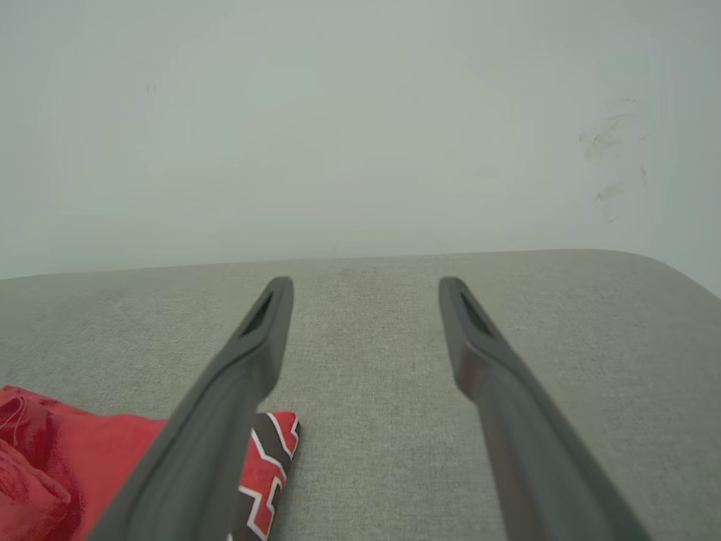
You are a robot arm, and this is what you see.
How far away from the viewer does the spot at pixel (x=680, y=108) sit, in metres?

About 0.541 m

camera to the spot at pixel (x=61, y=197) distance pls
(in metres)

About 0.715 m

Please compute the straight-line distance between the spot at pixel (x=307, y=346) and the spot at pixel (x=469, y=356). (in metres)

About 0.256 m

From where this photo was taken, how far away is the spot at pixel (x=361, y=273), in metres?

About 0.453 m

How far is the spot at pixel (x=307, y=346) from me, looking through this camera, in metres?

About 0.324 m

